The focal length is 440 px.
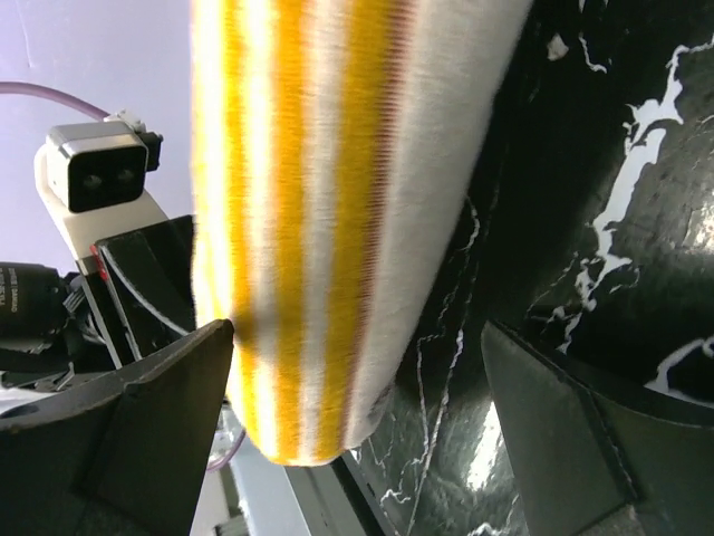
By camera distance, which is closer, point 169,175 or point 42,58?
point 42,58

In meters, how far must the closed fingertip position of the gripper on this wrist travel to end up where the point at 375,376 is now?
0.03

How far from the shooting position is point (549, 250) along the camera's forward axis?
0.13m

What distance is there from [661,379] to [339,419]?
0.365 feet

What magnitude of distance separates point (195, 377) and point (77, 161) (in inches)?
6.24

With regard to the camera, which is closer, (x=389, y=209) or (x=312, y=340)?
(x=389, y=209)

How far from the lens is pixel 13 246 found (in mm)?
642

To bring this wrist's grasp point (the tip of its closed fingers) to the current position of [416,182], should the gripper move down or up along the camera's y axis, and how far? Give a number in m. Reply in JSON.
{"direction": "up", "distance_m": 0.043}

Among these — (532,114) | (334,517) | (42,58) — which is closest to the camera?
(532,114)

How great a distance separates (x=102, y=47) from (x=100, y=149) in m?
0.48

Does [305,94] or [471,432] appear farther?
[471,432]

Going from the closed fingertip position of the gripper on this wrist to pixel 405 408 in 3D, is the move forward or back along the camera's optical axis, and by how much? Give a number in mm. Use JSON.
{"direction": "forward", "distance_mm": 79}

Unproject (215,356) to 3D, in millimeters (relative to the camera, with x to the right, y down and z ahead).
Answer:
(-44, 26, 133)

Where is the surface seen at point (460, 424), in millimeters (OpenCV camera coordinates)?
(42, 65, 187)

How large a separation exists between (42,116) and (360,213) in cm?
66.7

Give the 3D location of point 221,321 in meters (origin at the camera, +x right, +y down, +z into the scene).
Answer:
(-0.046, 0.016, 0.143)

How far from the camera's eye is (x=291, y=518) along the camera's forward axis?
484mm

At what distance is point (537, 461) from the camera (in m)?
0.10

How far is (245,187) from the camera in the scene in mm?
118

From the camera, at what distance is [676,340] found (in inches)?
4.09

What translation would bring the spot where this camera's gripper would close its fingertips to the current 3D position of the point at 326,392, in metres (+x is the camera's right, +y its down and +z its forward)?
(-0.011, 0.025, 0.013)

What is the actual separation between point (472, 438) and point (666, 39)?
0.15 m

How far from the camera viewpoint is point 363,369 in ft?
0.52

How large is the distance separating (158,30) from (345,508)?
0.64 m

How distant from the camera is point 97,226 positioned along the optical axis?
242 millimetres

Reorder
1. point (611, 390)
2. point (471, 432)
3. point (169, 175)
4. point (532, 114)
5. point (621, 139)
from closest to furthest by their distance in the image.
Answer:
point (611, 390) → point (621, 139) → point (532, 114) → point (471, 432) → point (169, 175)

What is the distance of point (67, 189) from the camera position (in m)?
0.22
